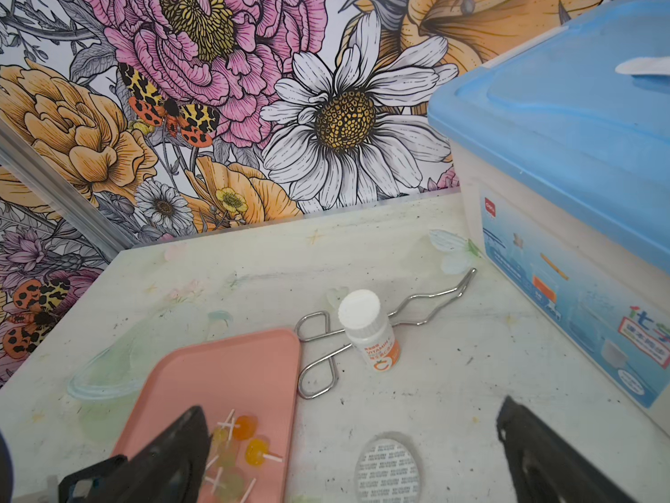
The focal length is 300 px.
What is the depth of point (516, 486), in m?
0.084
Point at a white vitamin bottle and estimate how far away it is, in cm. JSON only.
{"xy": [365, 324], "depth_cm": 26.8}
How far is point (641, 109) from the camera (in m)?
0.193
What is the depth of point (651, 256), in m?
0.138
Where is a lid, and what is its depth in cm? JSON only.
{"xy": [659, 150], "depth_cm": 16.5}
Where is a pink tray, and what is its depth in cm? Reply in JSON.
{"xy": [240, 372], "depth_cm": 37.2}
